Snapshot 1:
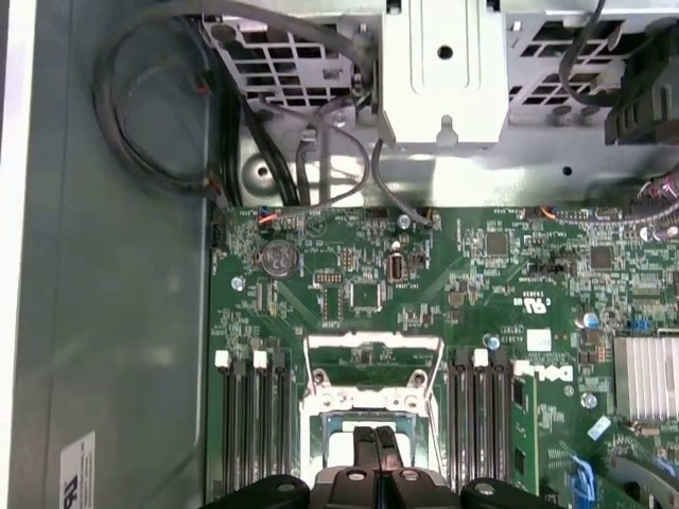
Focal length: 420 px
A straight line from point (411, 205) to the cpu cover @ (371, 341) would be 0.085 meters long.
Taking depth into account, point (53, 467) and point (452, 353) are 0.184 meters apart.
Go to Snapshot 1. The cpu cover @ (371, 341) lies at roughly 0.234 meters from the camera.
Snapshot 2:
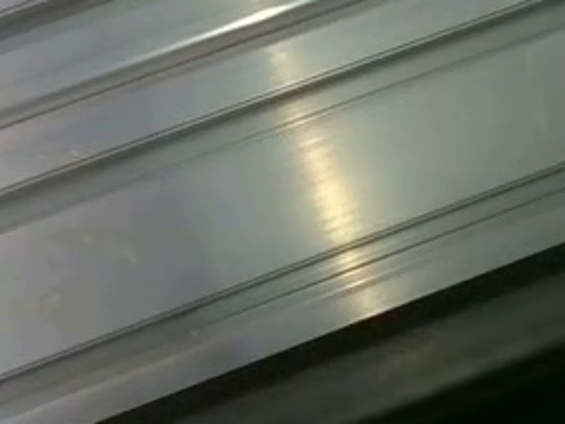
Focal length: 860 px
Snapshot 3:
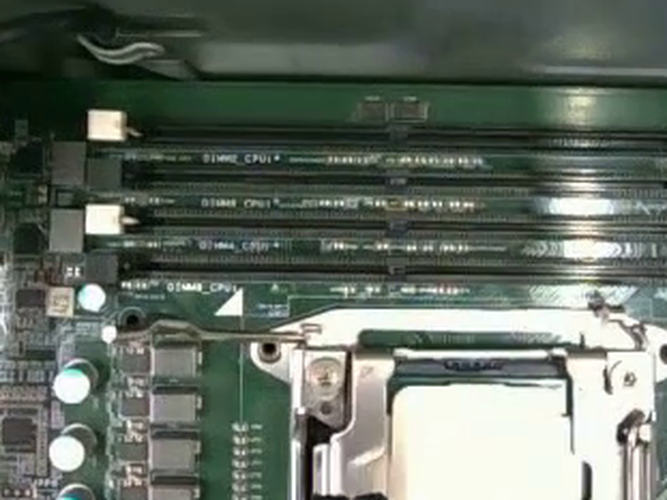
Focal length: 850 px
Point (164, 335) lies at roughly 0.198 meters from the camera.
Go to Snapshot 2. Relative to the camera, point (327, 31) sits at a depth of 0.223 meters.
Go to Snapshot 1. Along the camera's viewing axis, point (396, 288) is 0.237 meters out.
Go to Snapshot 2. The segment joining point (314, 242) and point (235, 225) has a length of 0.019 meters.
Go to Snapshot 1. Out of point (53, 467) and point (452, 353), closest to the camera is point (53, 467).
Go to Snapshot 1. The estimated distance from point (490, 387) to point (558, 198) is 0.120 meters.
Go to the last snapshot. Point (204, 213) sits 0.197 meters from the camera.
